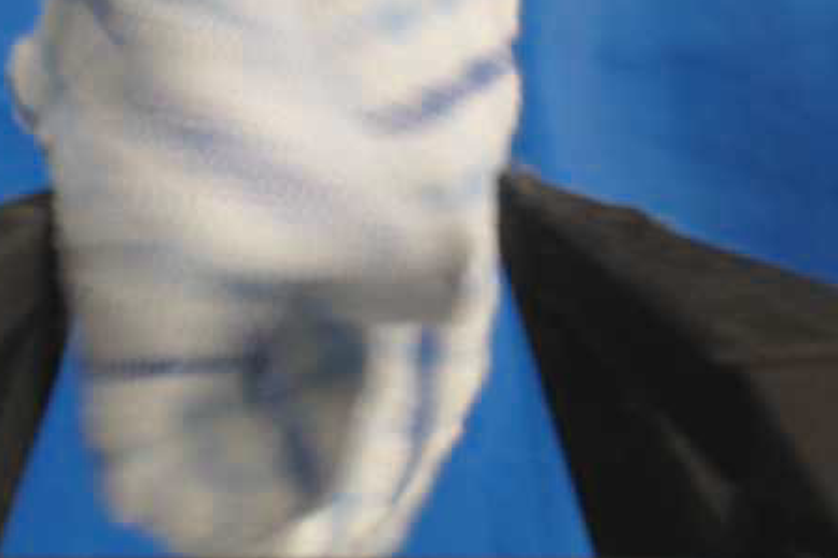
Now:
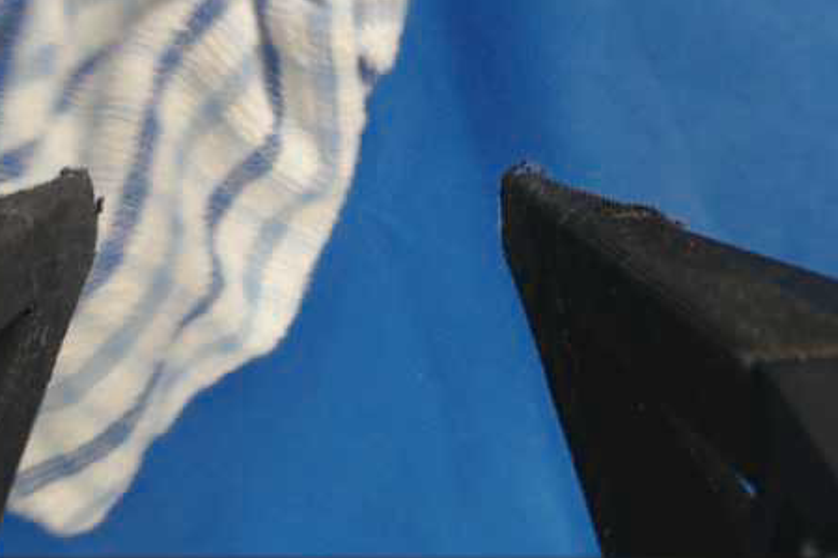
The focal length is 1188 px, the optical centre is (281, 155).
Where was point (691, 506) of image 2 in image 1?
on the gripper
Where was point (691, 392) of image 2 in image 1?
on the gripper
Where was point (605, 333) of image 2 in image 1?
on the gripper
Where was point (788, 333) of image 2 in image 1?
on the gripper
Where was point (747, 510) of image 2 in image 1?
on the gripper
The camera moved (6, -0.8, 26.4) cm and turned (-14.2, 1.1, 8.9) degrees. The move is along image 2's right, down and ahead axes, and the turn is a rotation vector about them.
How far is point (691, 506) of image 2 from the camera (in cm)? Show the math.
In image 1: it moves with the camera, so can't triangulate
Depth by eye ≈ 12.1 cm
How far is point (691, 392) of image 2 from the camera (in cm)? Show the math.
In image 1: it moves with the camera, so can't triangulate
Depth by eye ≈ 10.0 cm
